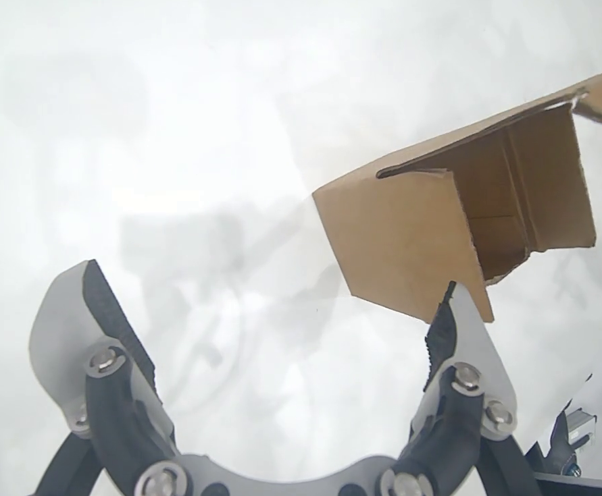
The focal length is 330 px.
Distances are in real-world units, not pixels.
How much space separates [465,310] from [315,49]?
19.2cm

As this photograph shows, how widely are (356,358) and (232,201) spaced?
0.467 ft

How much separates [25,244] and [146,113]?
95mm

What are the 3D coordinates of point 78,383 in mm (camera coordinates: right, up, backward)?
(-57, -35, -77)

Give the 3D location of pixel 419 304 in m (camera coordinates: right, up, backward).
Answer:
(0.062, -0.030, -0.168)

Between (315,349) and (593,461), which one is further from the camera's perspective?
(593,461)

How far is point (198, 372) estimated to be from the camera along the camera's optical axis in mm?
193

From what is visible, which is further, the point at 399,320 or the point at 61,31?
the point at 399,320

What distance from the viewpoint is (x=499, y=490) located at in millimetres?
68

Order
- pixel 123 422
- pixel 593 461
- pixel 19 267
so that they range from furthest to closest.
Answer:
pixel 593 461, pixel 19 267, pixel 123 422

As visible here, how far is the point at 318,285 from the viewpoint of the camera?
22.2 centimetres

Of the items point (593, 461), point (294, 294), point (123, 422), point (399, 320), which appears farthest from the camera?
point (593, 461)

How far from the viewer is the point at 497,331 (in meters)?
0.29

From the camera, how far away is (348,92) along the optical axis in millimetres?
226

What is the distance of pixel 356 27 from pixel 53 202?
21.9 centimetres

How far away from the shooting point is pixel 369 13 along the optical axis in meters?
0.23

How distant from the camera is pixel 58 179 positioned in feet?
0.54

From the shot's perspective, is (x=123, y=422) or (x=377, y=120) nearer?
(x=123, y=422)

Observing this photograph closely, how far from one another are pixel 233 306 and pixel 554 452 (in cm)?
88.0

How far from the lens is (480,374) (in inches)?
3.31

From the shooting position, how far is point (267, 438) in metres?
0.21

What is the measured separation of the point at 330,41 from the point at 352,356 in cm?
21.7

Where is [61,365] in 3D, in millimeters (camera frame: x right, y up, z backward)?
(-62, -30, -77)
